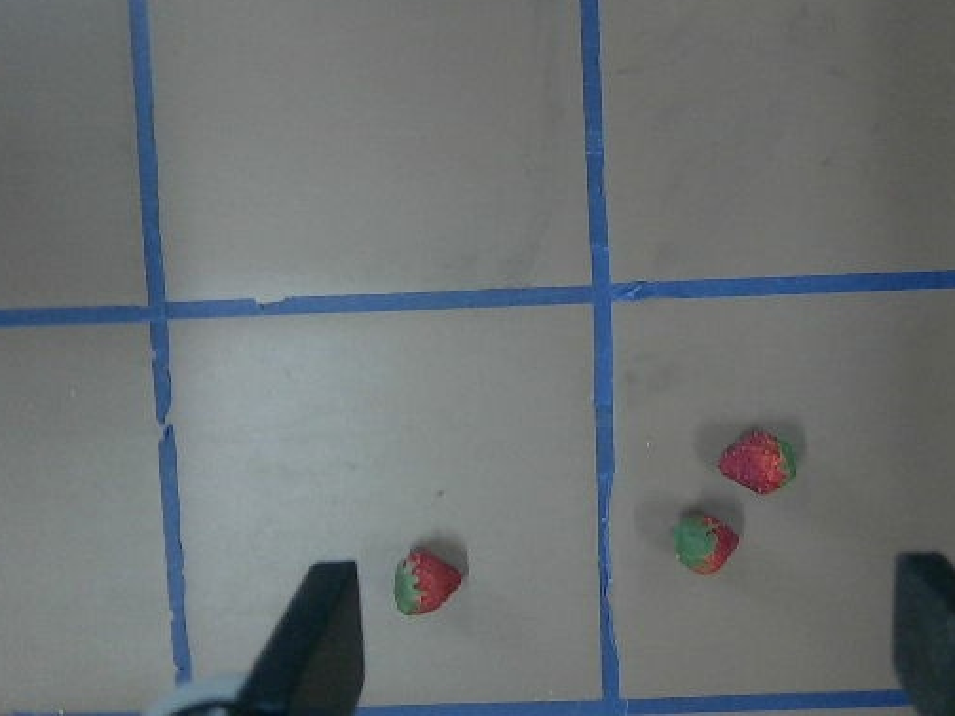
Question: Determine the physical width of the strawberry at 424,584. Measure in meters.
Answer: 0.033 m

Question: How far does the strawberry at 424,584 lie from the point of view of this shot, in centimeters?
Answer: 46.9 cm

